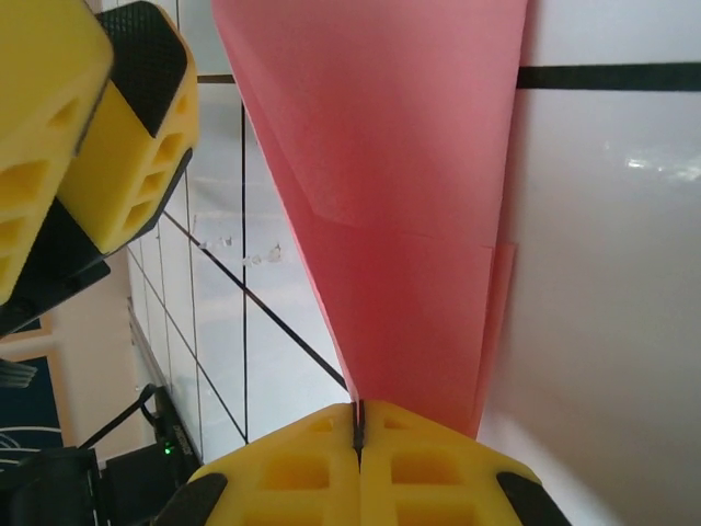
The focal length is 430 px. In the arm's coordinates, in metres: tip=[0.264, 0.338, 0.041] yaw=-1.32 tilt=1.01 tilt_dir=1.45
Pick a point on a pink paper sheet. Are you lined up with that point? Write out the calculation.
Pink paper sheet: pixel (378, 101)
Spot straight below the gripper: (433, 400)
Error right in the image ≈ -0.017 m
Error up in the image ≈ 0.072 m
Image right, in the arm's axes = (cos(yaw), sin(yaw)) = (cos(-1.32), sin(-1.32)) = (0.248, -0.969)
Image up, in the arm's axes = (-sin(yaw), cos(yaw)) = (0.969, 0.248)
Move = error right * image right + error up * image up = -0.017 * (0.248, -0.969) + 0.072 * (0.969, 0.248) = (0.066, 0.034) m
Target = tip + move = (0.264, 0.338) + (0.066, 0.034) = (0.330, 0.372) m
Distance to move = sqrt(0.066^2 + 0.034^2) = 0.074 m
Lined up (within 0.02 m)? 0.074 >= 0.02, so no
